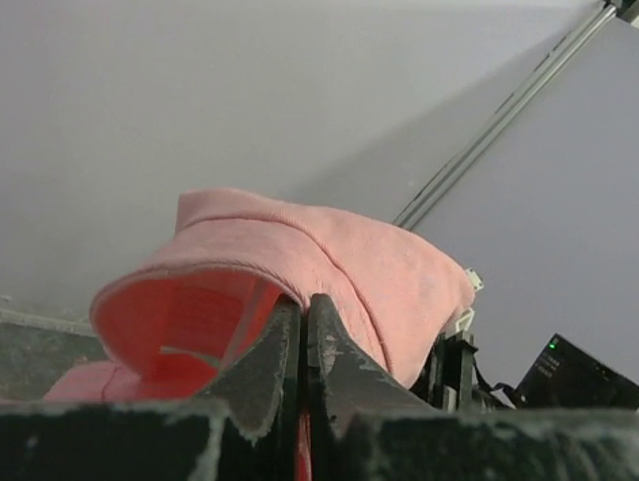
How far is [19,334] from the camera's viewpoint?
58.3cm

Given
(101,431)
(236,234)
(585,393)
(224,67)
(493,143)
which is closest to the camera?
(101,431)

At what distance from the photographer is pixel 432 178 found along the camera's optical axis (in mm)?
1020

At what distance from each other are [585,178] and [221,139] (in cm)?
66.4

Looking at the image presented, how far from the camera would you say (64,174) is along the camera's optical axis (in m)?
0.53

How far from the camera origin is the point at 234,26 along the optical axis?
53.6 centimetres

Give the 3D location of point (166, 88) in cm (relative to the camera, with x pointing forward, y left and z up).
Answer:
(53.6, 15.7, 15.5)

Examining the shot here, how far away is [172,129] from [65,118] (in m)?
0.11

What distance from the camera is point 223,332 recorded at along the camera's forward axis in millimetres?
186

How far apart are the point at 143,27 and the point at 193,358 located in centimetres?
39.6

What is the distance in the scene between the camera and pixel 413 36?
71.1 cm

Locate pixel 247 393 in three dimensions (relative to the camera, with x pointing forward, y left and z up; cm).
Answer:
(8.2, 1.1, -2.4)

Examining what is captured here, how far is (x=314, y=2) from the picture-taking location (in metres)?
0.57

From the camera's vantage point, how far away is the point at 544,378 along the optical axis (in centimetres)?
39.0

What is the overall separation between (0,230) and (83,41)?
20.8cm

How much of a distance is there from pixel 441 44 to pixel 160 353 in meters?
0.70

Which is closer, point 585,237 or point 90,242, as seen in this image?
point 90,242

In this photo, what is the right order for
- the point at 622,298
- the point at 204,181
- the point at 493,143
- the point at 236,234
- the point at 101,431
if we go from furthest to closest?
the point at 493,143, the point at 622,298, the point at 204,181, the point at 236,234, the point at 101,431

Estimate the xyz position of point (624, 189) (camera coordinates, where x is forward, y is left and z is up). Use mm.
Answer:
(903, -522, 87)

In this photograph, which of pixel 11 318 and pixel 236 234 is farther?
pixel 11 318

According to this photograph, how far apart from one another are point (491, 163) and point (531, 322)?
0.31 metres

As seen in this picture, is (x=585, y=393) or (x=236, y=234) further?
(x=585, y=393)

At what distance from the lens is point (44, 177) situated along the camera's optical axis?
516mm
